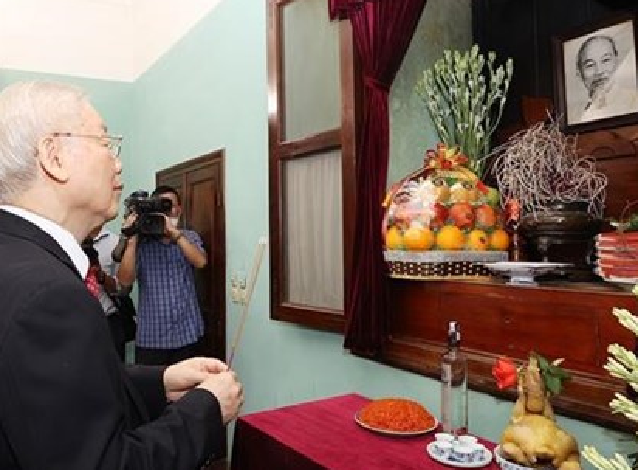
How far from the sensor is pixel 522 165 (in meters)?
1.88

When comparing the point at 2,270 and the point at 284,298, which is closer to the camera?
the point at 2,270

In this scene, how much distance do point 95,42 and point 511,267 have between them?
441 centimetres

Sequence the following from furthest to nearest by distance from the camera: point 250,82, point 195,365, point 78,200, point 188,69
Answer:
point 188,69
point 250,82
point 195,365
point 78,200

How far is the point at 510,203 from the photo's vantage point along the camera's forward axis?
1837 millimetres

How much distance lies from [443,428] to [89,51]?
14.8ft

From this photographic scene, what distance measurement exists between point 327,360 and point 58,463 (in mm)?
1661

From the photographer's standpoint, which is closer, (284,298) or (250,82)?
(284,298)

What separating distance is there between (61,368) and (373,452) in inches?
35.1

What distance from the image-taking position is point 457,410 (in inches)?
60.3

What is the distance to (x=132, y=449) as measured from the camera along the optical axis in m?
0.81

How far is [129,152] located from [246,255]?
238 cm

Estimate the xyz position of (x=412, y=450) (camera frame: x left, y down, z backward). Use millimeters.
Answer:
(-237, 549, -1414)

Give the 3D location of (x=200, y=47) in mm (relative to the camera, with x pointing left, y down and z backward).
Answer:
(762, -1199, -3522)

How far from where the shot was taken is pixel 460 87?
204cm

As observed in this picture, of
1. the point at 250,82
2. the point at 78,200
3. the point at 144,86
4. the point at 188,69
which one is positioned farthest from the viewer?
the point at 144,86

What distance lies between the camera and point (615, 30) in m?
1.78

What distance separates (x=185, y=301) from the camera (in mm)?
3078

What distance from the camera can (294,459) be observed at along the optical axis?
1416mm

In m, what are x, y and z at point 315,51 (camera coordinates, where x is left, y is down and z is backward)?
(0.02, -0.74, -2.27)

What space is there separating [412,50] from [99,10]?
3686mm

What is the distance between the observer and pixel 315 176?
228 cm
